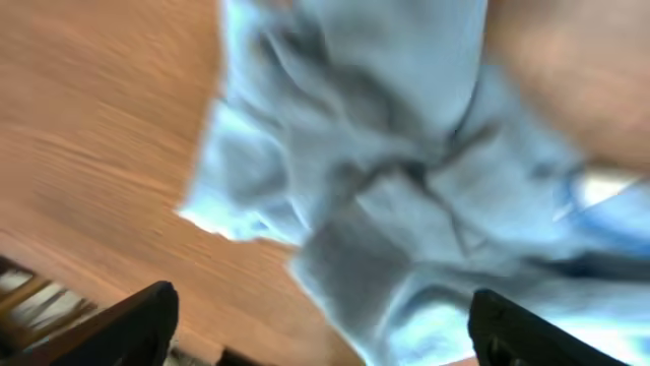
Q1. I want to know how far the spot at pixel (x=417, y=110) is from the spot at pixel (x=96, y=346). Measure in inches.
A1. About 5.1 inches

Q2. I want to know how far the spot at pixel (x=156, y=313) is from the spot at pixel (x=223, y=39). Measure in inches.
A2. About 5.4 inches

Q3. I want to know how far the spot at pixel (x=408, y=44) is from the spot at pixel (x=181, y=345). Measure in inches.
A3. About 16.4 inches

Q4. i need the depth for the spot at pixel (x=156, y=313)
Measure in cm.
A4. About 8.5 centimetres

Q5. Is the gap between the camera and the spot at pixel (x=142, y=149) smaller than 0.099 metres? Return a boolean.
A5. False

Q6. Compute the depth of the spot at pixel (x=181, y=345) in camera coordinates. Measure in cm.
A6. About 39.2 centimetres

